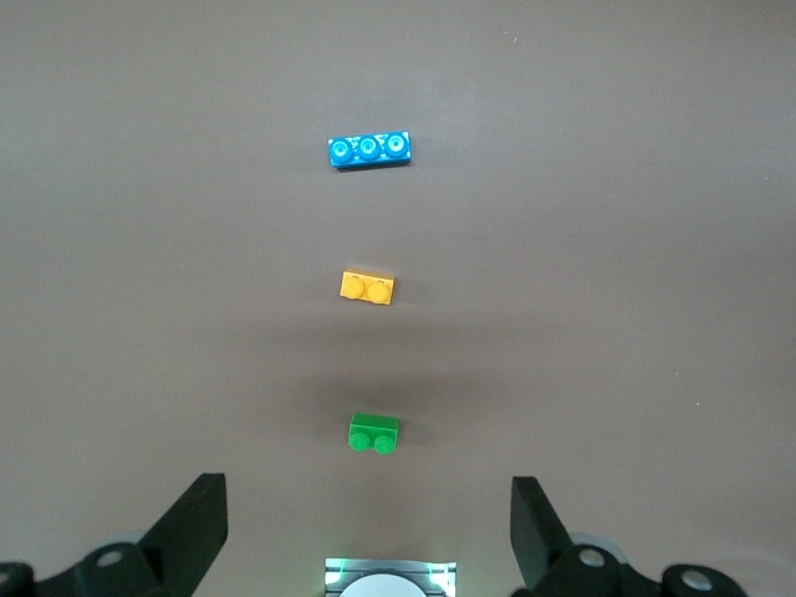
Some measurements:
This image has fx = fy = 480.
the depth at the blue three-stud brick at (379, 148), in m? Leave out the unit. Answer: 0.554
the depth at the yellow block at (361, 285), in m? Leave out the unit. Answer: 0.592
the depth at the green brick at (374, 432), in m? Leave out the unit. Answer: 0.627
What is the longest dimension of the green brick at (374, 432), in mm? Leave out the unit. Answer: 62
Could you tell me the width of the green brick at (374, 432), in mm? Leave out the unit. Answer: 42
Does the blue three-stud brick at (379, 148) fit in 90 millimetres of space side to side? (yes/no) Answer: Yes
